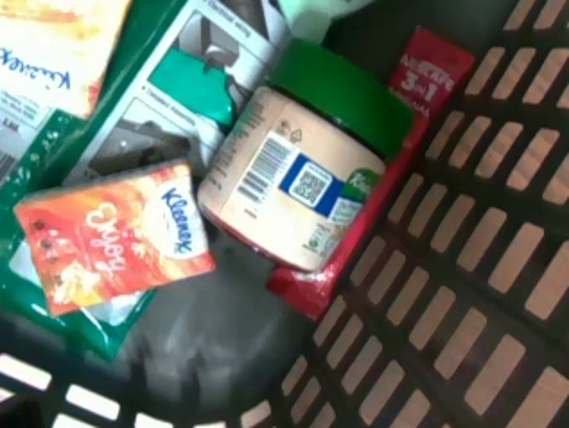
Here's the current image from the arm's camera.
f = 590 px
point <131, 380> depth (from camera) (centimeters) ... 31
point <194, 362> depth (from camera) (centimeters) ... 31
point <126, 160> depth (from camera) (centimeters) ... 28
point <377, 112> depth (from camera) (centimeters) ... 24
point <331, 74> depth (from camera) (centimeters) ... 23
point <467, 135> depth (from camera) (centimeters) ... 27
